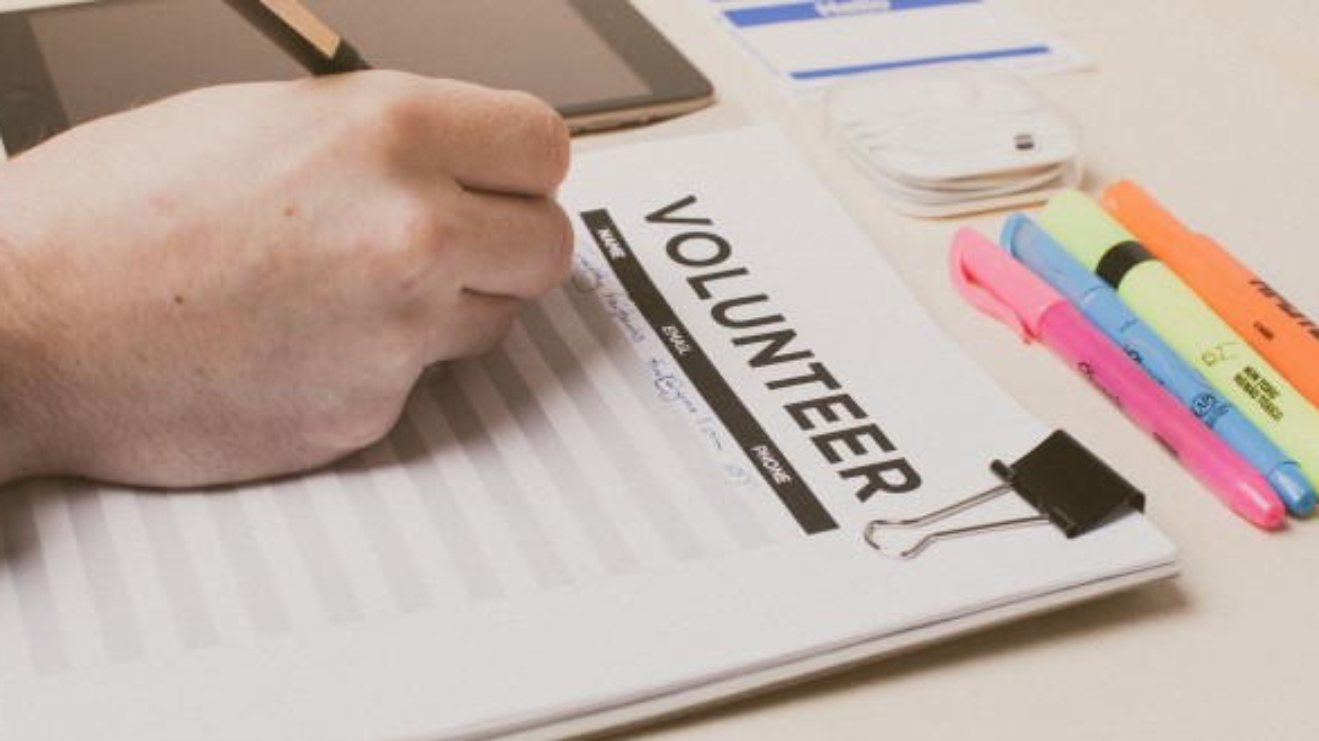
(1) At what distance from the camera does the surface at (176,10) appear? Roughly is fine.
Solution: 75 centimeters
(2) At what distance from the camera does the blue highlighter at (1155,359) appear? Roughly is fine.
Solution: 62 centimeters
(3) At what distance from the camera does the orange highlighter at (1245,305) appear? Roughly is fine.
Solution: 63 centimeters
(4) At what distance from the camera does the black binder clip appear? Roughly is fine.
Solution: 57 centimeters
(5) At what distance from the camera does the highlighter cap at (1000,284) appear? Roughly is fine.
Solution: 65 centimeters
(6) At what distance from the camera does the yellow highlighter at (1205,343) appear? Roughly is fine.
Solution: 62 centimeters
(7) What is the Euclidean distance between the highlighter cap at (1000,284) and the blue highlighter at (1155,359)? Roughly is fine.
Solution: 5 centimeters
